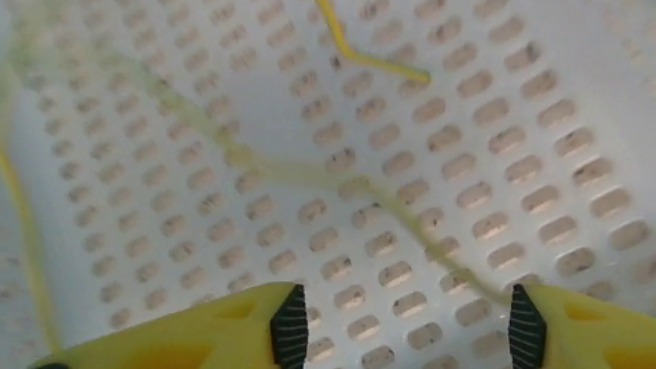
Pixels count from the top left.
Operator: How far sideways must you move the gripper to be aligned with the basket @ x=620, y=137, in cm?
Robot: Best guess: 5.8 centimeters to the right.
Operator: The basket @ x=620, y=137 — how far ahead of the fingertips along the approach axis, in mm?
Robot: 62 millimeters or so.
